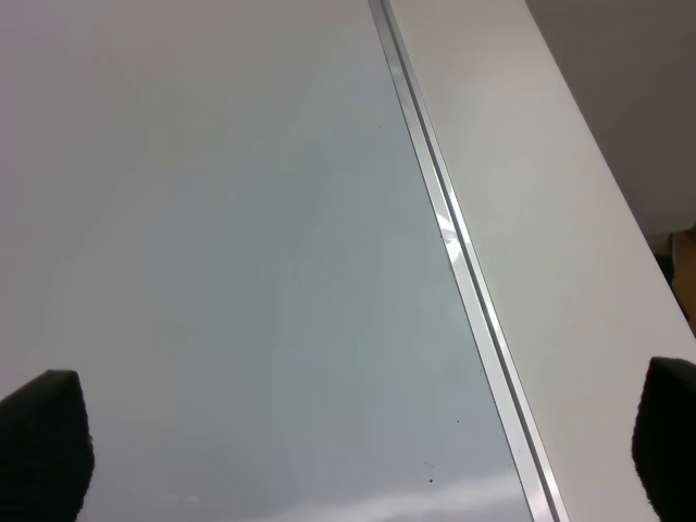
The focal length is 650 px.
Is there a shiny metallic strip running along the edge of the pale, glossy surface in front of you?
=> Yes, there is.
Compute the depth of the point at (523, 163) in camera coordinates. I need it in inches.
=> Approx. 19.1 in.
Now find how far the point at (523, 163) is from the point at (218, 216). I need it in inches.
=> Approx. 8.9 in.
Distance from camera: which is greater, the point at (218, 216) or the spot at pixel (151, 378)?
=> The point at (218, 216).
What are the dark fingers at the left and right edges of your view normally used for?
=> They are used for gripping and holding objects.
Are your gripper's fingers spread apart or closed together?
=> They are spread apart, with a wide gap between them.
